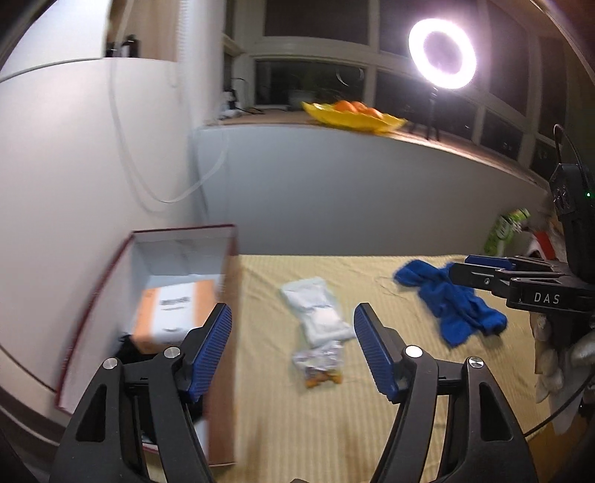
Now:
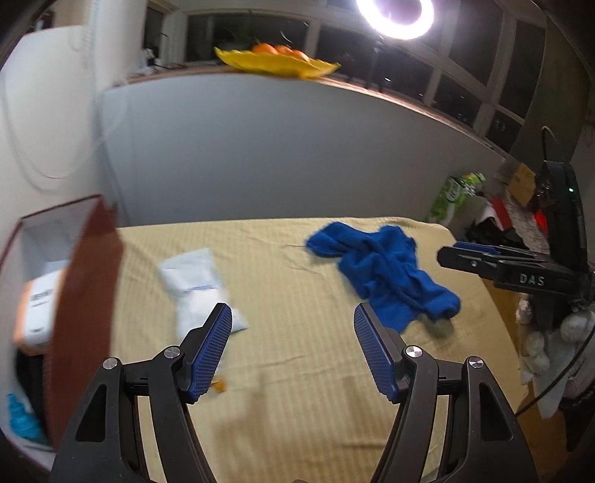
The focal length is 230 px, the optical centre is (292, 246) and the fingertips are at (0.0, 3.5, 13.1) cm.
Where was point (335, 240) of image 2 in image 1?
[416, 274]
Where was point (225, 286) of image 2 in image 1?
[338, 305]
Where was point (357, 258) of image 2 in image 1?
[432, 286]
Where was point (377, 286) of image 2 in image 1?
[447, 307]
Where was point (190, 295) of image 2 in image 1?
[312, 311]
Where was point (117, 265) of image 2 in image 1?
[239, 286]
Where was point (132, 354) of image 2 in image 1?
[259, 357]
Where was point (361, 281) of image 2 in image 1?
[435, 304]
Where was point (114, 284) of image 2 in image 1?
[238, 301]
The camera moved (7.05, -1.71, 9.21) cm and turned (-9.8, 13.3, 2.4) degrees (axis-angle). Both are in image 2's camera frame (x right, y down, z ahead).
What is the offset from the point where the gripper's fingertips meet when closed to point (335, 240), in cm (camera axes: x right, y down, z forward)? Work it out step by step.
Same point in image 1: (416, 274)
Lens distortion: too large to triangulate
Depth ≈ 32.0 cm
Right of the camera = (x - centre x) × depth / focal length = (335 - 292) × 32.0 / 230 = 6.0 cm
Down from the camera = (y - centre y) × depth / focal length = (240 - 246) × 32.0 / 230 = -0.8 cm
Offset = (right, down, depth) - fingertips = (6.0, -0.8, 32.0) - (0.0, 3.5, 13.1) = (6.0, -4.3, 18.9) cm
If I closed now, would that point be between the fingertips? no
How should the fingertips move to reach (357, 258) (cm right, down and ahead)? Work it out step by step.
Same point in image 1: (432, 286)
Lens distortion: too large to triangulate
Depth ≈ 29.3 cm
Right of the camera ≈ 8.5 cm
Down from the camera ≈ 1.5 cm
Offset = (right, down, depth) - fingertips = (8.5, 1.5, 29.3) - (0.0, 3.5, 13.1) = (8.5, -2.0, 16.2) cm
If I closed now, would that point be between the fingertips? no
